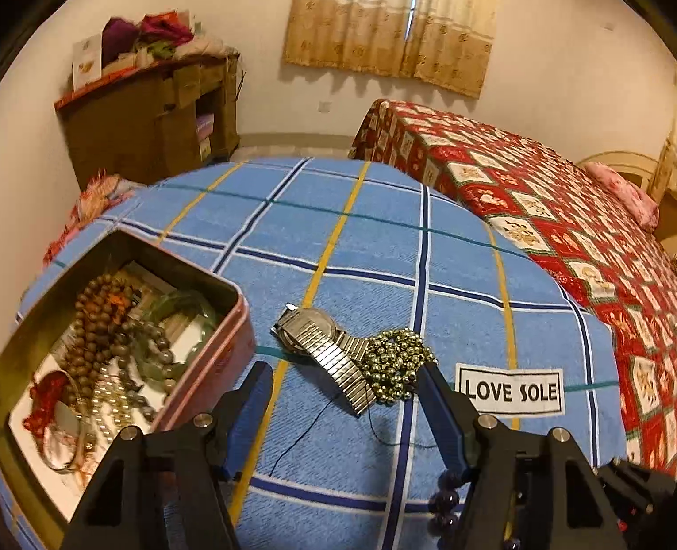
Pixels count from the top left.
The silver watch at (314, 340) sits 0.15 meters from the camera.
Between the red quilt at (562, 211) and pixel (209, 98), the nearer to the camera turns out to be the red quilt at (562, 211).
The range from the camera to pixel (120, 254) is 0.17 meters.
A straight line from the cluttered wooden cabinet at (150, 119) to the pink tin at (207, 371) would be 1.09 meters long.
The camera sees the pink tin at (207, 371) at a depth of 0.11 meters.
Relative to the camera, the cluttered wooden cabinet at (150, 119) is deeper than pixel (496, 254) by 0.47 meters.
Pixel (538, 147) is at a depth of 1.13 meters.
Straight-line distance, pixel (538, 147) to the silver watch at (314, 340): 1.71 meters.
